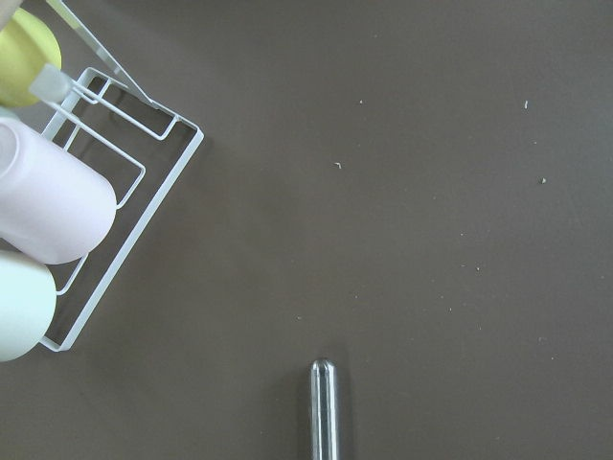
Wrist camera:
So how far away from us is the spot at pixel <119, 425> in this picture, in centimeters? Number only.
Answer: 37.0
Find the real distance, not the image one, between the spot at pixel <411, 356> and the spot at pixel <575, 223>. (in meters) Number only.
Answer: 0.178
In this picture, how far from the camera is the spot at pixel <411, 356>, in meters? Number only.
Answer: 0.365
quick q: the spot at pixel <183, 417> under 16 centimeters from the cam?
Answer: No
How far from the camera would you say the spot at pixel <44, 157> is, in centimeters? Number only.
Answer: 26.1
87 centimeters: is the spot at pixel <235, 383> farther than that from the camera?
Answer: No
